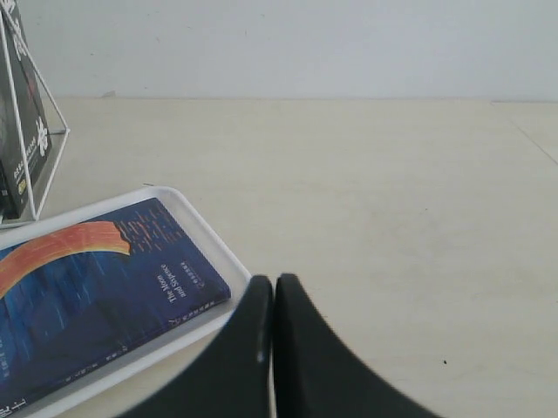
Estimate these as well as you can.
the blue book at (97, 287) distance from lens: 33 cm.
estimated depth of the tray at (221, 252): 38 cm.
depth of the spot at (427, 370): 30 cm.
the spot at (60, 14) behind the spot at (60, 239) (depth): 22 cm.
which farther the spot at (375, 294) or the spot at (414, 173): The spot at (414, 173).
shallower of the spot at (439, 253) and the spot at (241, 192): The spot at (439, 253).
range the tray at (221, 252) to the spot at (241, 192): 10 cm.
